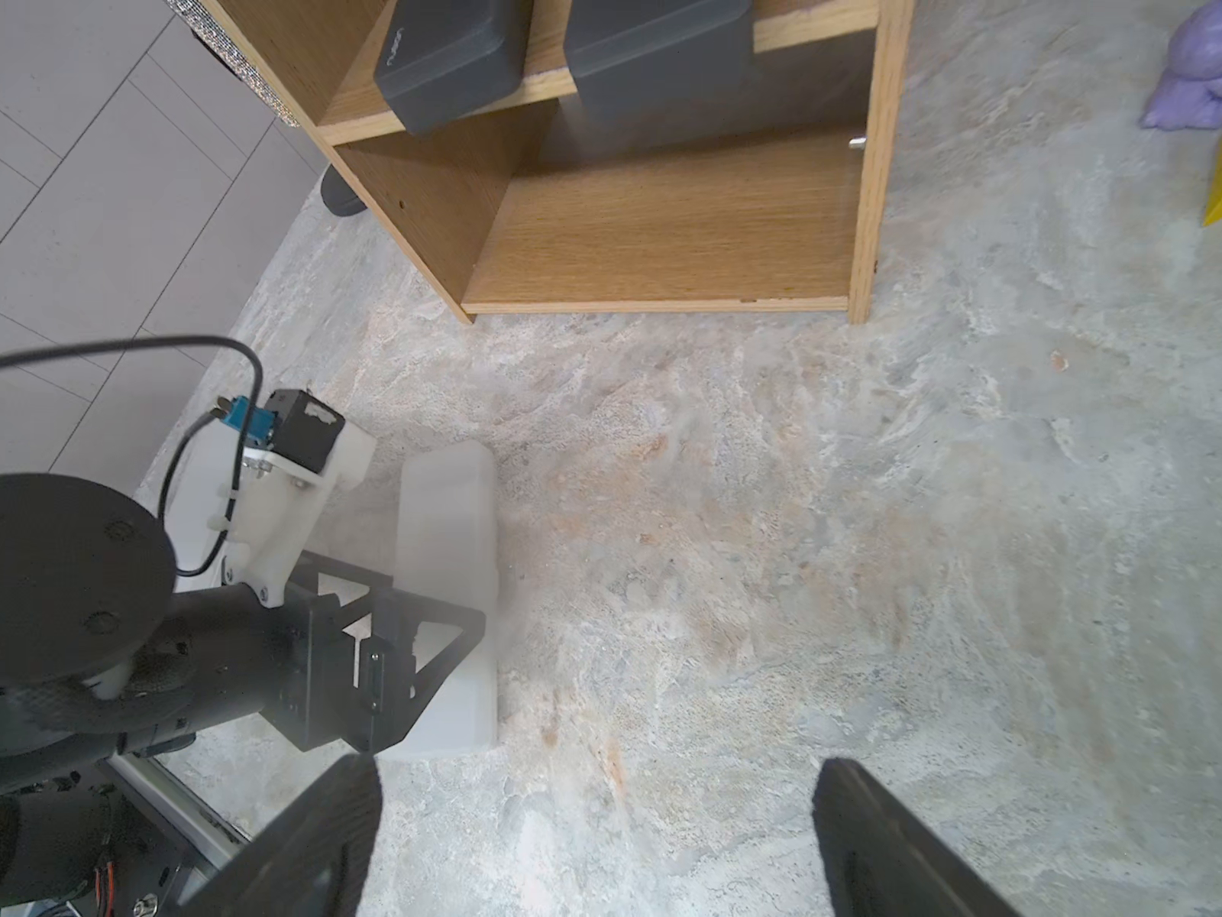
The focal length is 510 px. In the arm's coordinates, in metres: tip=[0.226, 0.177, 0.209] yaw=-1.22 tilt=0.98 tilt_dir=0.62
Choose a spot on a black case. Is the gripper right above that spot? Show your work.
Black case: pixel (450, 65)
Where the gripper would land: (745, 758)
Offset right in the picture ~ -0.078 m
Offset up in the picture ~ 0.272 m
Picture right, in the arm's axes = (cos(yaw), sin(yaw)) = (cos(-1.22), sin(-1.22)) = (0.344, -0.939)
Picture up, in the arm's axes = (-sin(yaw), cos(yaw)) = (0.939, 0.344)
Move = offset right * picture right + offset up * picture up = -0.078 * (0.344, -0.939) + 0.272 * (0.939, 0.344) = (0.229, 0.167) m
New position = tip + move = (0.226, 0.177) + (0.229, 0.167) = (0.455, 0.344) m
Distance to move = sqrt(0.229**2 + 0.167**2) = 0.283 m
Lined up (within 0.02 m)? 0.283 >= 0.02, so no
